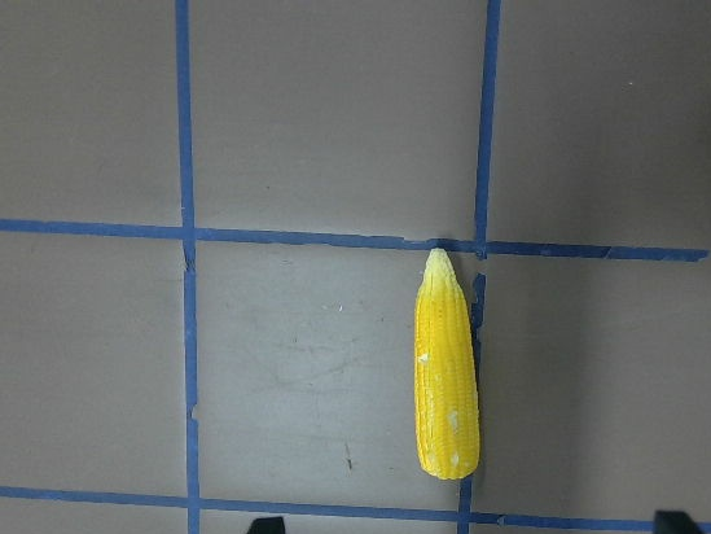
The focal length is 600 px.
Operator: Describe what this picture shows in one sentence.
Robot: A yellow ear of corn lies on a grey surface marked into a grid with blue lines, with two dark tips showing at the bottom edge.
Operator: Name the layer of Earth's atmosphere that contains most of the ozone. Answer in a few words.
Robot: The stratosphere
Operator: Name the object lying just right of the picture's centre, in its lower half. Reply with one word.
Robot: corn
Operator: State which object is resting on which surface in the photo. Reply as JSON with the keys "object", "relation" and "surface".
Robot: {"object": "ear of corn", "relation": "on", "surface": "grey surface with blue grid lines"}
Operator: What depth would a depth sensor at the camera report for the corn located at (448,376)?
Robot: 458 mm
